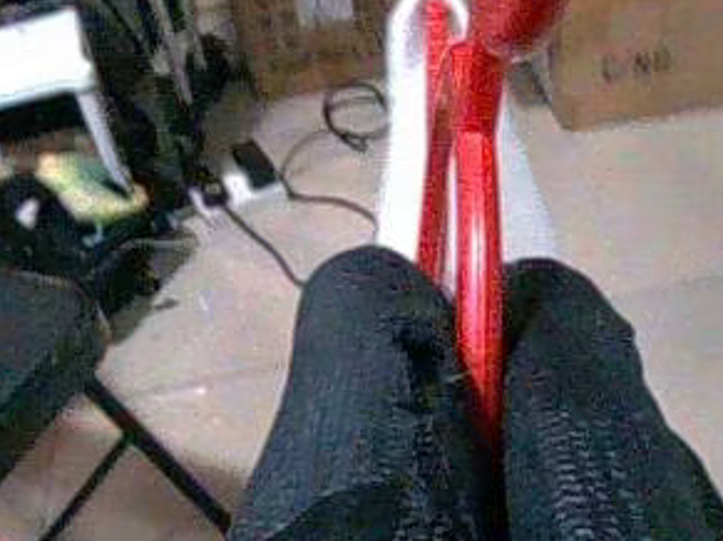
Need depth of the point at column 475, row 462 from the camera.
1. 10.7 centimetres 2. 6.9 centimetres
2.
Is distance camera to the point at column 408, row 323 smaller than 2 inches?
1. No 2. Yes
1.
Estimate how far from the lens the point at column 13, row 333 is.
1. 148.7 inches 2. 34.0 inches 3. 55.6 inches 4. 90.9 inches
2.
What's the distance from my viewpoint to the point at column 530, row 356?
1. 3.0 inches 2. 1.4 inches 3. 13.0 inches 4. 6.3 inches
1.
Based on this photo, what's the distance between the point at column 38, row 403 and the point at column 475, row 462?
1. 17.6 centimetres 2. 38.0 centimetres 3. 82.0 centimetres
3.
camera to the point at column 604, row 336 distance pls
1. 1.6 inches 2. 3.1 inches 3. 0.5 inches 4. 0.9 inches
2.
